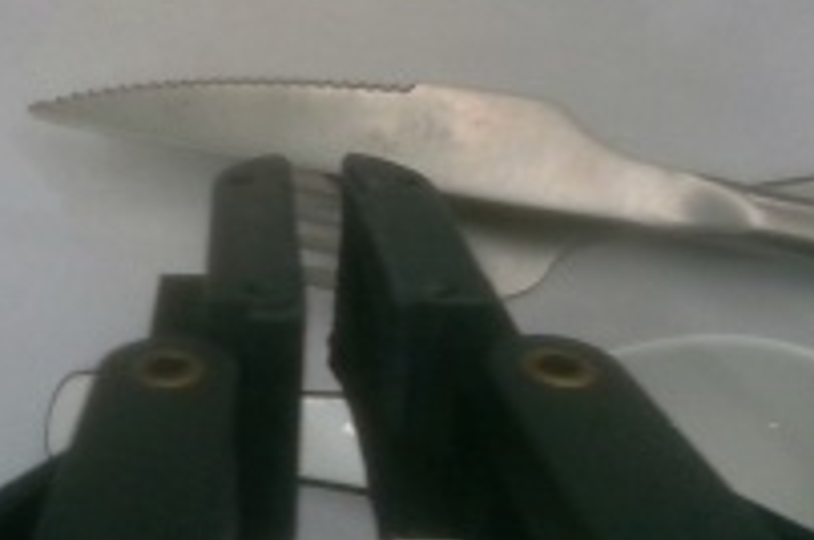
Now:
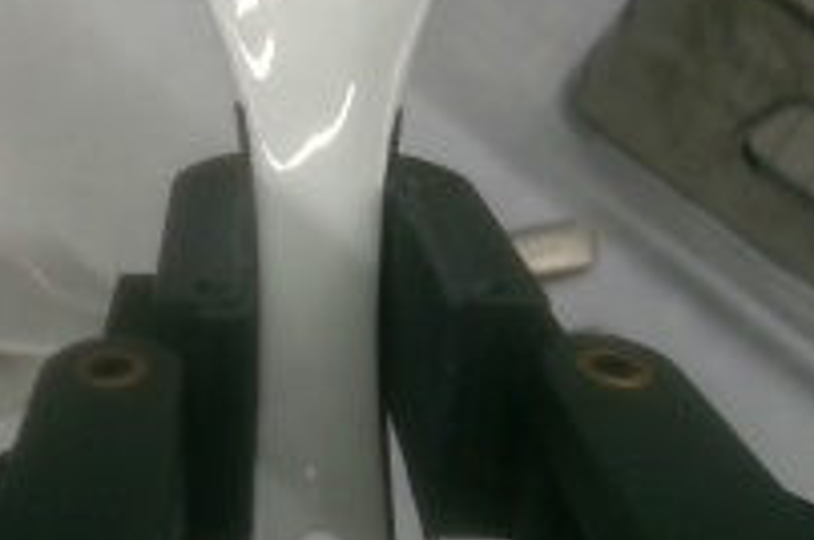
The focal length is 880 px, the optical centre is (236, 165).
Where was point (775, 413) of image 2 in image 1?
out of view
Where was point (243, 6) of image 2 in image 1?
moved
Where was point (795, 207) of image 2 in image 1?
out of view
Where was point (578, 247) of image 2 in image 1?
out of view
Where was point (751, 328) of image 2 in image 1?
out of view
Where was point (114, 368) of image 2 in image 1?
on the gripper
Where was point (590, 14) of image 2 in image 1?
out of view
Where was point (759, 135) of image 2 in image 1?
out of view
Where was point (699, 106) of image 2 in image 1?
out of view
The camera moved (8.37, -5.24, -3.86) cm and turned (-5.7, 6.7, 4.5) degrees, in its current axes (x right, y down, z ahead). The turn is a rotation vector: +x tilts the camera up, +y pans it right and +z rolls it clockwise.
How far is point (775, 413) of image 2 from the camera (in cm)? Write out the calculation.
Match in image 1: out of view, so can't triangulate
Depth by eye ≈ 19.7 cm
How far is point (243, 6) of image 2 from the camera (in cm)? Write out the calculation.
Match in image 1: it moved, so can't triangulate
Depth by eye ≈ 8.5 cm
